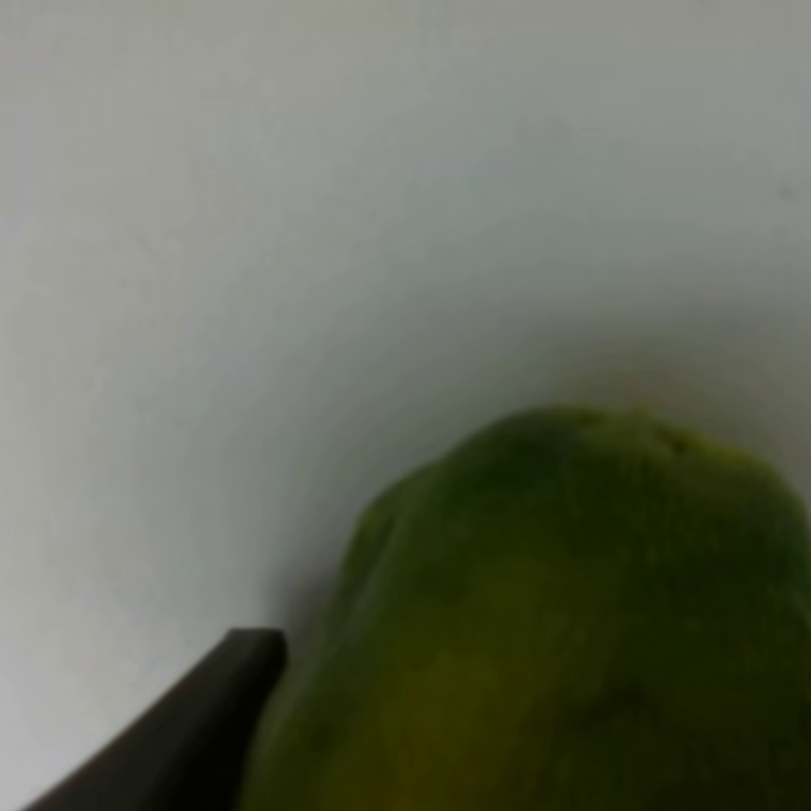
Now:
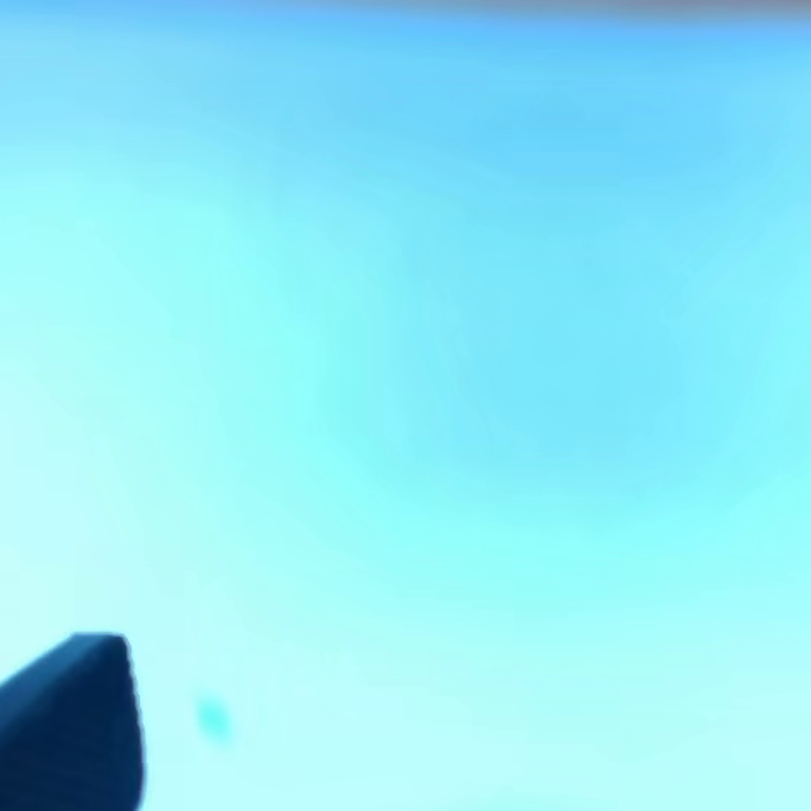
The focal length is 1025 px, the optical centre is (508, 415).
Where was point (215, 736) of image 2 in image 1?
out of view
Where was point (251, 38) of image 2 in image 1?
out of view
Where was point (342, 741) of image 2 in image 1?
out of view
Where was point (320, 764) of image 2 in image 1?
out of view
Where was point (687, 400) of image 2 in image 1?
out of view
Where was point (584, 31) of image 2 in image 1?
out of view
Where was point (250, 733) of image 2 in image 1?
out of view
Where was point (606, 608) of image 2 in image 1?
out of view
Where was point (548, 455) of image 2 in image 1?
out of view
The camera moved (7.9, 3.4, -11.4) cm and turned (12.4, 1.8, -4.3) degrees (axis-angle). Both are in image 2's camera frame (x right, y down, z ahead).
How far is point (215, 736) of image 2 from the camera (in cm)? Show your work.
Match in image 1: out of view, so can't triangulate
Depth by eye ~ 24.3 cm
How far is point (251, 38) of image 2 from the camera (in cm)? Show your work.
Match in image 1: out of view, so can't triangulate
Depth by eye ~ 23.4 cm
